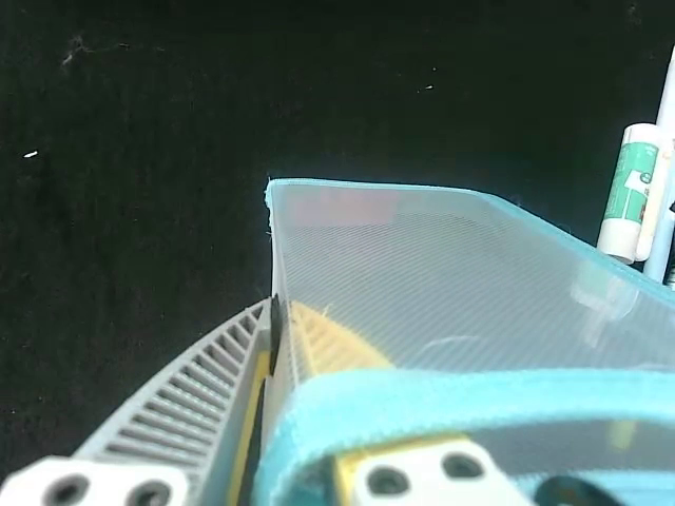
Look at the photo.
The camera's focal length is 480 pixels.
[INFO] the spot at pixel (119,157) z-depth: 35 centimeters
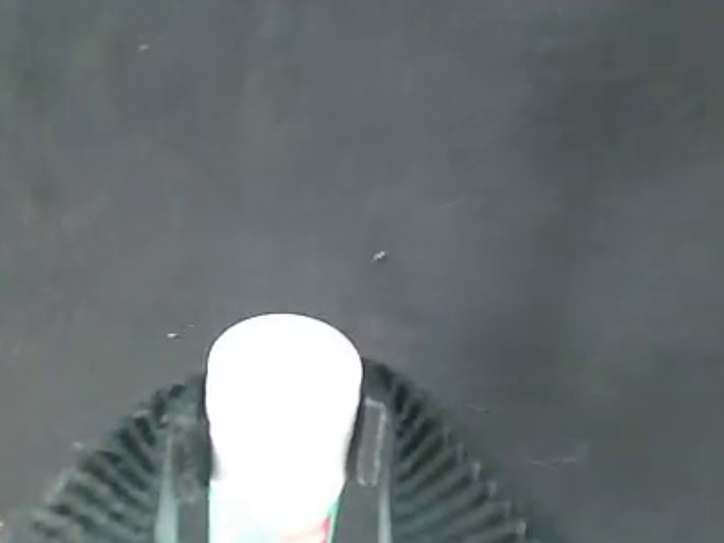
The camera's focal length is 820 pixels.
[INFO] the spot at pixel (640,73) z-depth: 19 centimeters
